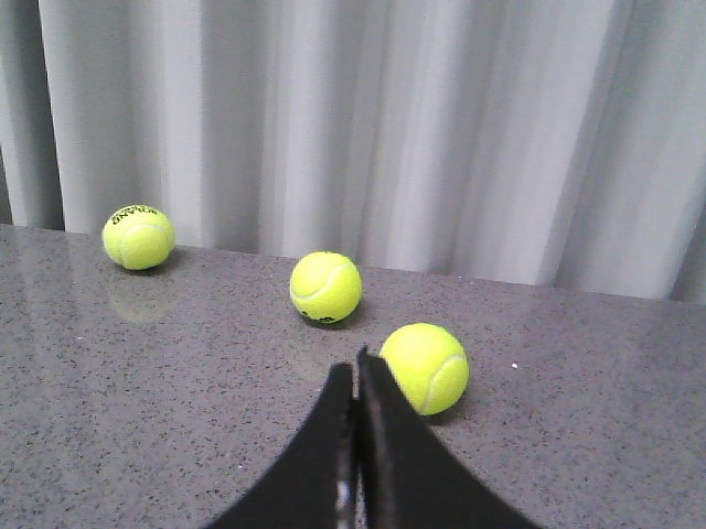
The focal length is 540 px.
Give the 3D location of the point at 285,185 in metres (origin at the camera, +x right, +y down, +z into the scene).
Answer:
(-0.075, -0.077, 0.635)

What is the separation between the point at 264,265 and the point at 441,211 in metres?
0.214

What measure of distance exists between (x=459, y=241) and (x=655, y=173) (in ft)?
0.741

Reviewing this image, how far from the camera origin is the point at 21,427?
362 mm

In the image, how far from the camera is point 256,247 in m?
0.687

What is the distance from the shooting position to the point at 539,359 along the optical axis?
495 mm

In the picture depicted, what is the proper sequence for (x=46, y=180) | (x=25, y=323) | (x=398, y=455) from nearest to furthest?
1. (x=398, y=455)
2. (x=25, y=323)
3. (x=46, y=180)

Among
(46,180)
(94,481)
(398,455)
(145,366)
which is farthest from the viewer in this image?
(46,180)

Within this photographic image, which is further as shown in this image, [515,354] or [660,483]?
[515,354]

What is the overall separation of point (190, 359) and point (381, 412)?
0.383 m

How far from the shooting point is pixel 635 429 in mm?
420

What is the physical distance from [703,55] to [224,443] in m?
0.581

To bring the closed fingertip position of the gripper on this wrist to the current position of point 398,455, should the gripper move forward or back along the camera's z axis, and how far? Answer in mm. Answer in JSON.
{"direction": "back", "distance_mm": 39}

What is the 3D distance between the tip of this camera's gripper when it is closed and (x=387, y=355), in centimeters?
28.7

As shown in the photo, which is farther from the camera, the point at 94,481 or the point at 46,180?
the point at 46,180

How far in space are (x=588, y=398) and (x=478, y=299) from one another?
6.64 inches

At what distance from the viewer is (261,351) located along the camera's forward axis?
0.464 m

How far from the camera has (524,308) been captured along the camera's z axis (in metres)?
0.585

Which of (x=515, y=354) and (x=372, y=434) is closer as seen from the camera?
(x=372, y=434)

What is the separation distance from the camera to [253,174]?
0.646 m

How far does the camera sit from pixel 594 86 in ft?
1.835

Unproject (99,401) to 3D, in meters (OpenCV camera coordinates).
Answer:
(-0.177, 0.106, 0.389)

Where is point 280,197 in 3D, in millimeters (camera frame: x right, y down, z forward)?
(-82, -64, 646)

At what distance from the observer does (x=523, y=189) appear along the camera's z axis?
24.47 inches

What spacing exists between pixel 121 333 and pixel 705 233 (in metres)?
0.642

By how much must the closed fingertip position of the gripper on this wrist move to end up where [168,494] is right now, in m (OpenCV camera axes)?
(-0.110, 0.112, 0.208)

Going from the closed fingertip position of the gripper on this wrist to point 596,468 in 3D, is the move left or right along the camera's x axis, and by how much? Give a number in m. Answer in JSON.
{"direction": "right", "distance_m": 0.167}
